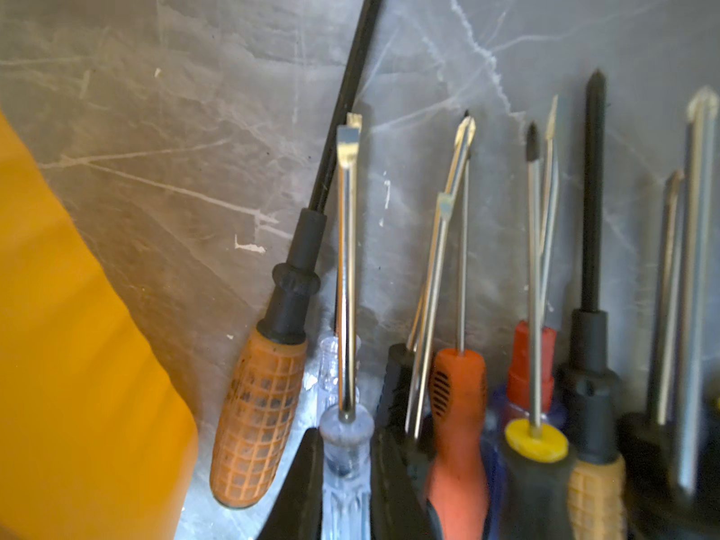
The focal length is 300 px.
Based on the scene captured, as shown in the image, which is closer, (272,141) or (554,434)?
(554,434)

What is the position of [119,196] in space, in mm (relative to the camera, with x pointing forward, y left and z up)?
(119, 100, 28)

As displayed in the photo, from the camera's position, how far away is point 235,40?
0.104 metres

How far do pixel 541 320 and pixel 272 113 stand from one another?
107 mm

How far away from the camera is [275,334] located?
0.334 ft

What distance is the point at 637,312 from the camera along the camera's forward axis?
0.104m

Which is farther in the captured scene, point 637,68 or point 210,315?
point 210,315

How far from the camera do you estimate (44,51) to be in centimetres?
11.2

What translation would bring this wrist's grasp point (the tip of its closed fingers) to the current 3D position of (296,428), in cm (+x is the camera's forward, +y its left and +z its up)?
(3.2, 2.1, -1.2)

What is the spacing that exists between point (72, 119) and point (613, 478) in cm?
22.6

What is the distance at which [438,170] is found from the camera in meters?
0.103

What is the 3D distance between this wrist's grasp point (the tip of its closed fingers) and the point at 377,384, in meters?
0.029

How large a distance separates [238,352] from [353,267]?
6.3 centimetres

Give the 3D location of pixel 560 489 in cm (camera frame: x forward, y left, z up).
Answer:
(8.1, -5.1, -5.2)

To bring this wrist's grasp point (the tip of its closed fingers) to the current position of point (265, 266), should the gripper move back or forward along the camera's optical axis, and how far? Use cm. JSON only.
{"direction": "forward", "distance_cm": 2.2}

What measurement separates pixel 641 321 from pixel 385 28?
12.0 centimetres

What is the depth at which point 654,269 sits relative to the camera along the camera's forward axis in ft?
0.333

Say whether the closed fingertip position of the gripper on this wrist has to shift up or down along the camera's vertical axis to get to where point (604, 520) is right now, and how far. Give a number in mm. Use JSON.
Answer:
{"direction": "down", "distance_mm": 19}

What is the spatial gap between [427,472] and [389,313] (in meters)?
0.048

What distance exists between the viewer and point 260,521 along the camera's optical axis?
60mm

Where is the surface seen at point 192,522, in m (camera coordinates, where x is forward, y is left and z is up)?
(0.143, 0.083, -0.116)

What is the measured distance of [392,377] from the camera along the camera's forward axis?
106 millimetres

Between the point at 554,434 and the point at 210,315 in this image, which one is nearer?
the point at 554,434

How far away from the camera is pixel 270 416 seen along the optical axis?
10.2 cm

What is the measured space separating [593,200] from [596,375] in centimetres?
4.9
